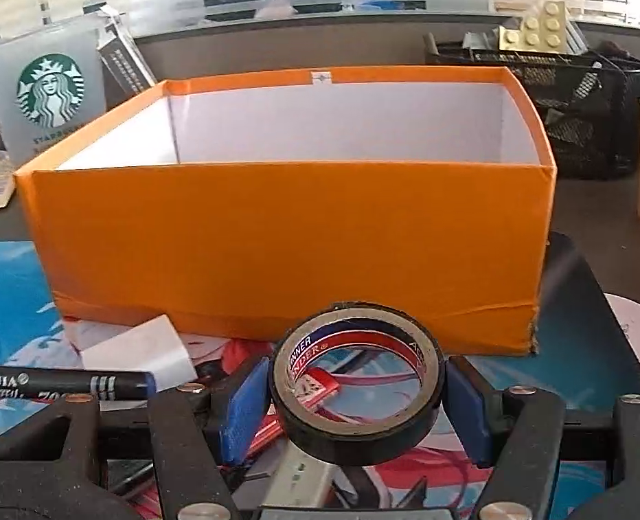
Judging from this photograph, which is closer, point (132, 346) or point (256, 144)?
point (132, 346)

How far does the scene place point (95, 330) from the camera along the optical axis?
0.960ft

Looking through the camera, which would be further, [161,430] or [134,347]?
[134,347]

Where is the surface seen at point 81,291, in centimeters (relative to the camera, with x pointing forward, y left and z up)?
(28.6, 14.4, -2.0)

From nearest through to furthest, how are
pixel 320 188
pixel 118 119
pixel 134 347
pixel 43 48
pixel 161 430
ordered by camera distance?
pixel 161 430, pixel 320 188, pixel 134 347, pixel 118 119, pixel 43 48

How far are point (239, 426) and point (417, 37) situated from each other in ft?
1.535

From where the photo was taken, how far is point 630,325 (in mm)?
246

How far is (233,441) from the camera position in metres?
0.099

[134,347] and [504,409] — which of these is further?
[134,347]

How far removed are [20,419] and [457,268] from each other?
236 mm

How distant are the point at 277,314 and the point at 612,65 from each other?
38.1 centimetres

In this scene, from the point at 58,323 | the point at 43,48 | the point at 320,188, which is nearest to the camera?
the point at 320,188

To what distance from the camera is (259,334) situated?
0.872 feet

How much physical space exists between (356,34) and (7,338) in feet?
1.391

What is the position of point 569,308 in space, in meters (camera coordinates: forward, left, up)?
(0.265, -0.140, -0.028)

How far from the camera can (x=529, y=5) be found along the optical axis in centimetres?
43.6

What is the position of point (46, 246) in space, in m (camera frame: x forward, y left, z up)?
(0.275, 0.163, 0.007)

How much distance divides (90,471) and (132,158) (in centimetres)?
34.5

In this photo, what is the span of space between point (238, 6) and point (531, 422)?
0.542 metres

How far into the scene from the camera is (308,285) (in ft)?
0.787

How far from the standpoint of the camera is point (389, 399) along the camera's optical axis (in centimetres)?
23.0

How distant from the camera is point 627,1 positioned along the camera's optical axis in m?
0.403

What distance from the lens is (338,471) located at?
7.81 inches
